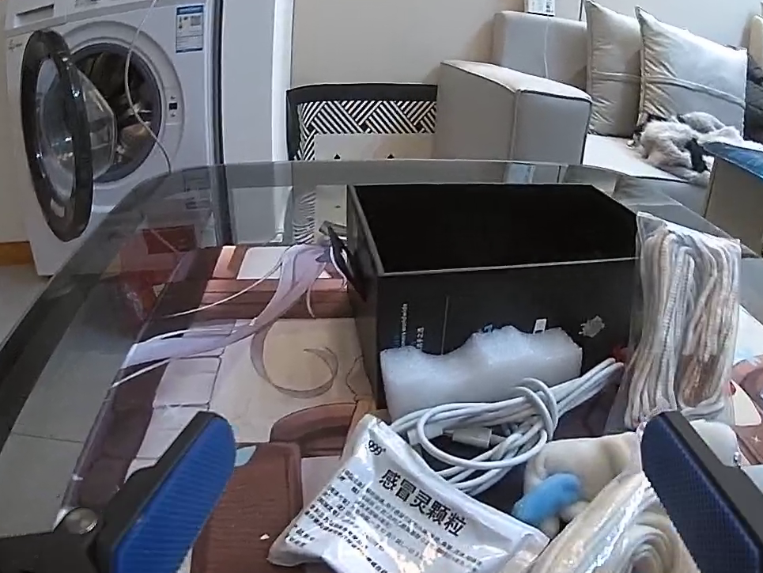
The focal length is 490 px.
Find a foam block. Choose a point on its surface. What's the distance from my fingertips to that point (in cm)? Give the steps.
Where the fingertips would meet: pixel (439, 400), depth ≈ 13.1 cm
Foam block: pixel (483, 373), depth ≈ 20.7 cm
Ahead = object depth - fingertip depth = 20.7 - 13.1 = 7.6 cm
Right of the fingertips ≈ 1.9 cm
Down from the fingertips ≈ 0.9 cm
Straight-line distance = sqrt(ahead^2 + right^2 + down^2) = sqrt(7.6^2 + 1.9^2 + 0.9^2) = 7.9 cm
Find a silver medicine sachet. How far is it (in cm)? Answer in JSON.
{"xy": [412, 540], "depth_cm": 14.9}
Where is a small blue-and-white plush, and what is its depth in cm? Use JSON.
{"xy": [554, 492], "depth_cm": 16.5}
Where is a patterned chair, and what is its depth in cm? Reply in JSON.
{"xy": [364, 120], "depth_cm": 164.0}
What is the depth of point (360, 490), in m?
0.163
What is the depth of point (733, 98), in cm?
134.3
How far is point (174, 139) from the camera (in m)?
1.016
